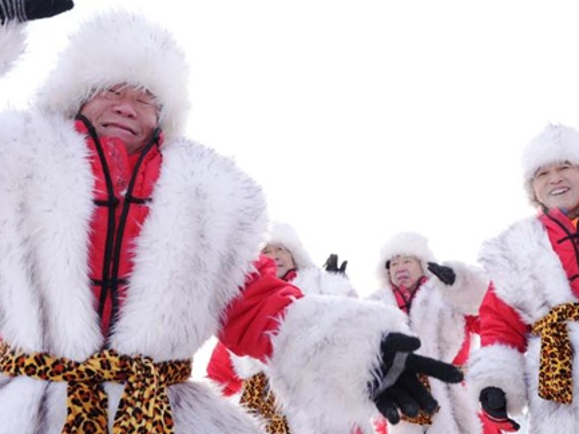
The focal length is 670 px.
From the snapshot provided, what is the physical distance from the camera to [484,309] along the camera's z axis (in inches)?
125

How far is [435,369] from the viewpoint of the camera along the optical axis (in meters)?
1.52

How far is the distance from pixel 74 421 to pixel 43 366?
0.16 metres

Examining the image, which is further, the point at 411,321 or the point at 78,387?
the point at 411,321

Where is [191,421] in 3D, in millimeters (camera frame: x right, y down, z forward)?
(-227, 475, 1534)

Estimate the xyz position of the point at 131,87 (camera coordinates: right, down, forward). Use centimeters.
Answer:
(-45, -37, 189)

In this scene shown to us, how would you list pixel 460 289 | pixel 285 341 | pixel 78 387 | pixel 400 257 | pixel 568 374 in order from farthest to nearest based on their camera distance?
pixel 400 257 > pixel 460 289 > pixel 568 374 > pixel 285 341 > pixel 78 387

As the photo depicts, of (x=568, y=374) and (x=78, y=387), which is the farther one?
(x=568, y=374)

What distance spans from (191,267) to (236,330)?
0.28m

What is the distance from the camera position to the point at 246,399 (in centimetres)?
394

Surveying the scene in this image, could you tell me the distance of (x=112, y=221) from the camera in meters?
1.63

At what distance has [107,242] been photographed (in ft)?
5.29

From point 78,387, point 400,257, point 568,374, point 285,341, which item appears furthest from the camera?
point 400,257

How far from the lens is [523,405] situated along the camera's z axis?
280 cm

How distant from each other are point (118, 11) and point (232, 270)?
2.94 ft

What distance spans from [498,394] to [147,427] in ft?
5.82

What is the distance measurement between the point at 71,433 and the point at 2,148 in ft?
2.27

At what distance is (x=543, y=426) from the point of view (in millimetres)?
2663

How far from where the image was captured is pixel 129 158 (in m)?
1.81

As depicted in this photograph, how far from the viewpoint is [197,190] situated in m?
1.68

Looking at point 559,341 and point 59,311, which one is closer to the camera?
point 59,311

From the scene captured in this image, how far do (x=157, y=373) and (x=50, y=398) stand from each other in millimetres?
239

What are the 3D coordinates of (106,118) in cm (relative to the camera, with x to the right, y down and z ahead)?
(-51, -27, 185)
